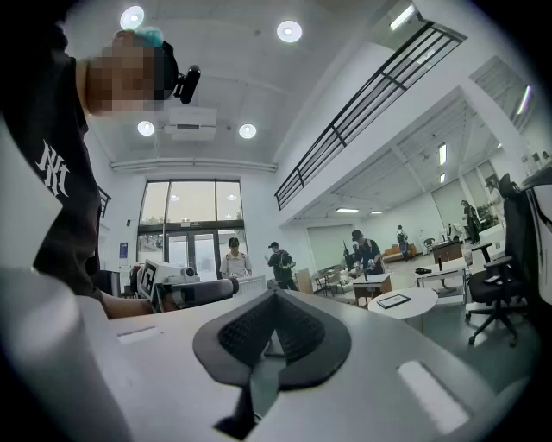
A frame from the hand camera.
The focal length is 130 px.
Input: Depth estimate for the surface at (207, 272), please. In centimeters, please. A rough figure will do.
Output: 354 centimeters
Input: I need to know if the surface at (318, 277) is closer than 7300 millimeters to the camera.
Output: yes
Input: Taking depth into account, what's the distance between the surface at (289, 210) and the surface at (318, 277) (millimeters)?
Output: 2706 millimeters
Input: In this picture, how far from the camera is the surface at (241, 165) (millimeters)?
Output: 4665 millimeters
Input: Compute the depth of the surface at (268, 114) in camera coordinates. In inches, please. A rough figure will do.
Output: 147 inches
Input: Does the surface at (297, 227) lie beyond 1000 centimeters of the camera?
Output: no
